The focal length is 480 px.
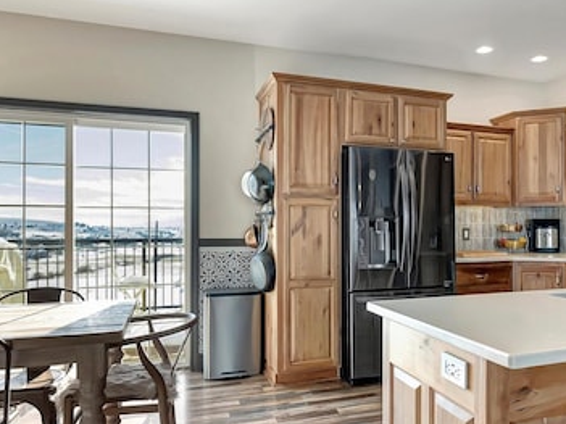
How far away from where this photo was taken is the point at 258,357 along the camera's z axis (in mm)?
4083

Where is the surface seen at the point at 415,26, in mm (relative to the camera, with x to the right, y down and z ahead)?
(1104, -1531, 3862)

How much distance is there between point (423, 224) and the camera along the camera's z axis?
3820mm

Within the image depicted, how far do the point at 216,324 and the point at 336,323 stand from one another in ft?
3.16

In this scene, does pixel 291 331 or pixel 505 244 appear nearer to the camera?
pixel 291 331

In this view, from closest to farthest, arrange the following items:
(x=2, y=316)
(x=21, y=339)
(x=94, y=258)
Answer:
(x=21, y=339) → (x=2, y=316) → (x=94, y=258)

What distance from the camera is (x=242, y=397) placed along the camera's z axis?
3.57 metres

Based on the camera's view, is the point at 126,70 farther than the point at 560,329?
Yes

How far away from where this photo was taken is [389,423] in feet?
5.51

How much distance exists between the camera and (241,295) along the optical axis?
4011mm

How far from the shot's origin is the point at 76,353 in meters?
2.14

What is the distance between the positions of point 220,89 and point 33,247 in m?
2.00

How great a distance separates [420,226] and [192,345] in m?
2.24

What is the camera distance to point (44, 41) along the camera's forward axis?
412cm

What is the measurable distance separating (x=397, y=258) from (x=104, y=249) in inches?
108

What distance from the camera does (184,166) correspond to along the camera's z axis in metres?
4.44

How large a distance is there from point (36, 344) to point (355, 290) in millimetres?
2262

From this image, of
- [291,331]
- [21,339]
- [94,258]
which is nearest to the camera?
[21,339]

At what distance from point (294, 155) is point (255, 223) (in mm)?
874

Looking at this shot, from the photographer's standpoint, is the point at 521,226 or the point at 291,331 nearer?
the point at 291,331

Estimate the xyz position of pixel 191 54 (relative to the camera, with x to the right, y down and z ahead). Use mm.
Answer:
(-769, -1376, 4378)

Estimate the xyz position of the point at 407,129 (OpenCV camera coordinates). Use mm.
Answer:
(1065, -697, 3963)

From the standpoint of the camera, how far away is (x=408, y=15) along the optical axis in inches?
144
